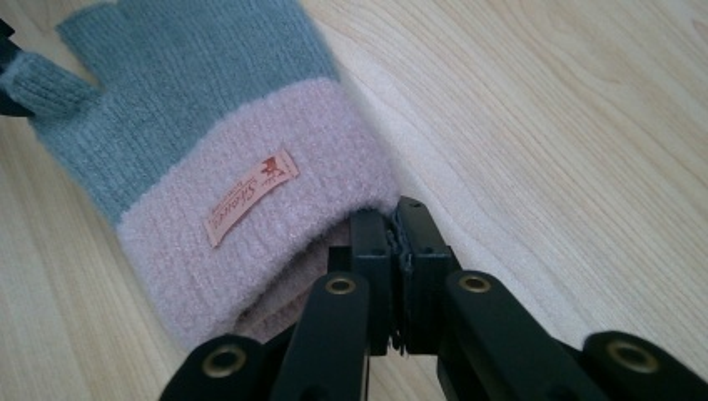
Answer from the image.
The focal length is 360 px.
Prompt: Give me the range from the camera to the glove at (201, 132).
Response: About 6.0 inches.

Prompt: If you measured from the camera, would the spot at pixel (622, 223) or the spot at pixel (590, 47) be closer?
Response: The spot at pixel (622, 223).

Prompt: At what distance from the camera does the spot at pixel (685, 319) appear?
Response: About 5.9 inches.

